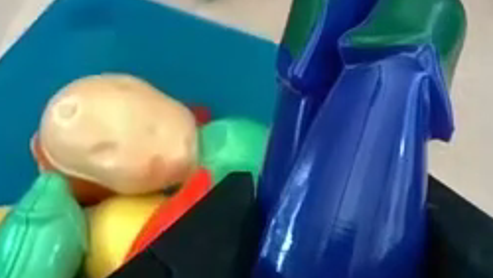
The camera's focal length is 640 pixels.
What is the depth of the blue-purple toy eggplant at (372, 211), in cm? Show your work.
Real size ≈ 1.9 cm
Endpoints: (278, 198), (425, 219)
Apparent size = √((425 − 278)² + (219 − 198)²) = 148 px
Depth = focal length × real size / apparent size = 640 × 1.9 / 148 = 8.2 cm
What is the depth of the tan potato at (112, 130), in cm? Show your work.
Real size ≈ 5.5 cm
Endpoints: (48, 107), (194, 160)
Apparent size = √((194 − 48)² + (160 − 107)²) = 155 px
Depth = focal length × real size / apparent size = 640 × 5.5 / 155 = 22.7 cm
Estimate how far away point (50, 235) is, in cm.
21.1
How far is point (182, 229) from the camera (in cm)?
8.0
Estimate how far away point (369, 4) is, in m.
0.10
